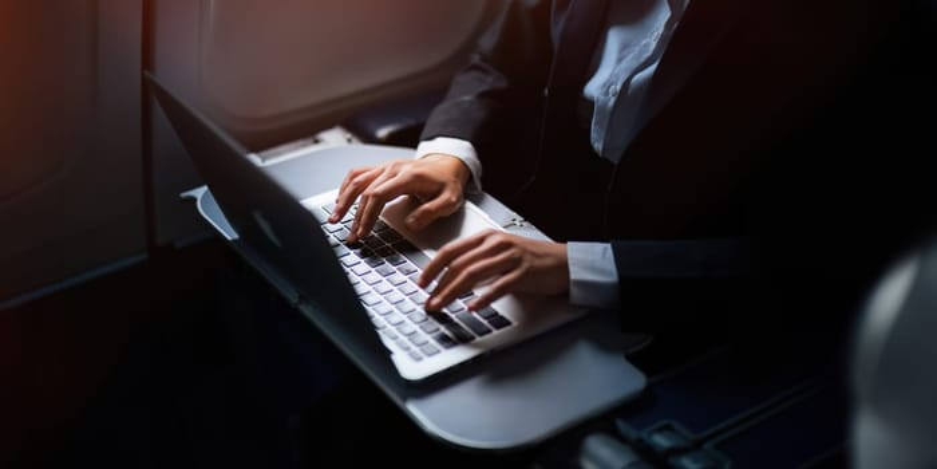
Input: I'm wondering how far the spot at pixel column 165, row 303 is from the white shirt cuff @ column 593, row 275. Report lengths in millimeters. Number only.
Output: 1033
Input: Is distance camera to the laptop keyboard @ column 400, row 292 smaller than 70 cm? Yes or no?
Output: no
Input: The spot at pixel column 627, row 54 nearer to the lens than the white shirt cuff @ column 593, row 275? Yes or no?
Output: no
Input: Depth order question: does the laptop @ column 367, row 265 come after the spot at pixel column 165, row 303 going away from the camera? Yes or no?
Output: no
